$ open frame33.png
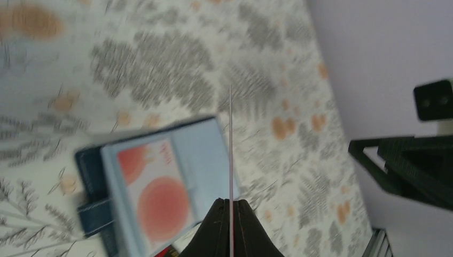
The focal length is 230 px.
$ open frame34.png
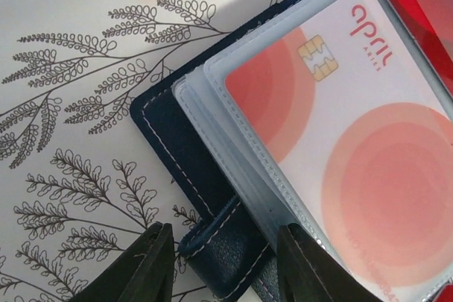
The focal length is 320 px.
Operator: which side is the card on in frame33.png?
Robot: left
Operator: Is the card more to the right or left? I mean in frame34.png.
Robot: right
